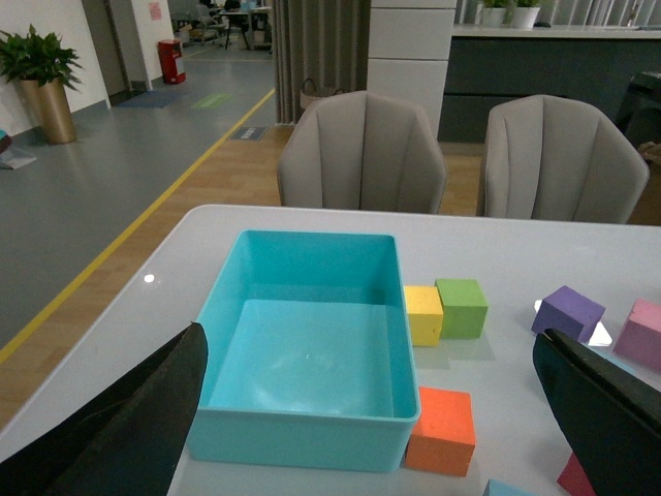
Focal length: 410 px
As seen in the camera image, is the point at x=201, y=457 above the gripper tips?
no
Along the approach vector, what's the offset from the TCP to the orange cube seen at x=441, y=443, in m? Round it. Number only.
0.17
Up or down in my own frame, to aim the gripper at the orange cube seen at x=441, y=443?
down
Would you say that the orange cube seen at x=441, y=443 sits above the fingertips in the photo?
no
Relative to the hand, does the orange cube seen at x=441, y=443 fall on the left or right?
right
